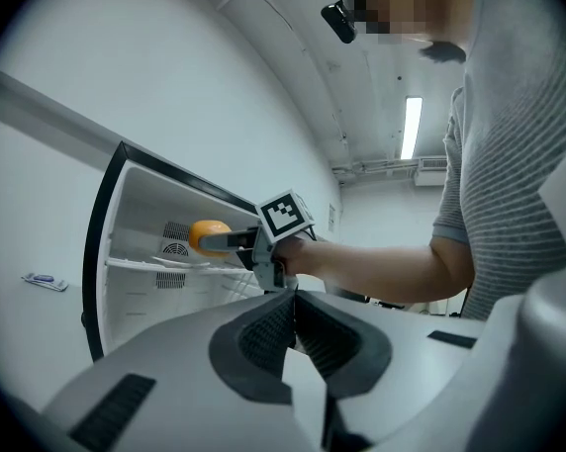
viewer distance to point (380,224) ... 2.18 metres
point (402,212) depth estimate ... 2.02 metres
depth of point (383,185) ... 2.21 metres
nearest pick (point (195,241), point (367,185)) ... point (195,241)
depth reading for point (268,185) ... 1.11 metres
